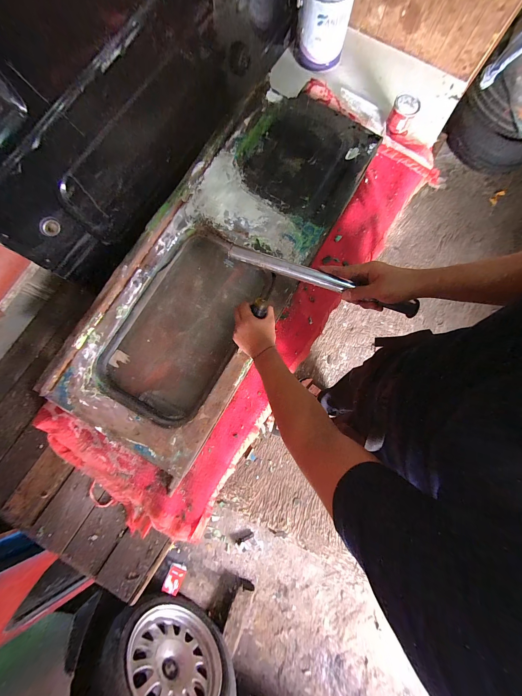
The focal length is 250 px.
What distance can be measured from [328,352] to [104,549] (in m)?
1.15

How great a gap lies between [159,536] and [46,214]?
0.72m

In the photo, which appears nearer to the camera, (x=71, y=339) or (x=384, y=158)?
(x=71, y=339)

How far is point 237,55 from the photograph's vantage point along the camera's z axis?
0.63 meters

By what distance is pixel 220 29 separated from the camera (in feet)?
1.86

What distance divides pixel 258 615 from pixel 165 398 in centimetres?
139.2

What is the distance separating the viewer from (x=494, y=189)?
1.50 meters

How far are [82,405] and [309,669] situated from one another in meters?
1.68

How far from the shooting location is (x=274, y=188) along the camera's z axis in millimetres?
649

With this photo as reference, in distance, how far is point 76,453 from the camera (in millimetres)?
589

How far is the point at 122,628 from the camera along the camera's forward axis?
1.00 metres

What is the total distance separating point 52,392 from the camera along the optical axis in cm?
55.5

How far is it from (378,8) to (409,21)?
10.9cm

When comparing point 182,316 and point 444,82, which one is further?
point 444,82

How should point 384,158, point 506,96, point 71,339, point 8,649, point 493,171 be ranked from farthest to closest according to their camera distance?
point 493,171, point 506,96, point 8,649, point 384,158, point 71,339

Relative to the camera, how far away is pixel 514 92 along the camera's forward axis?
1.13 m

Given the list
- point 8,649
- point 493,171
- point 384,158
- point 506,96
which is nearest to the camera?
point 384,158

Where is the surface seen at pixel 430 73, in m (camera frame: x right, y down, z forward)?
(0.533, -0.862, 0.789)

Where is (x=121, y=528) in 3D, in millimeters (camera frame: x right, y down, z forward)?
(-334, 432, 599)

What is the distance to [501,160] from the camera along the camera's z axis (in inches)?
54.68

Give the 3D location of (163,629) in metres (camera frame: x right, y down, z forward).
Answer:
(-0.415, 1.200, 1.067)

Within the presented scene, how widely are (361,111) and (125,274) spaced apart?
0.83 metres

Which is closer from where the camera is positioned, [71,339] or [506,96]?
[71,339]
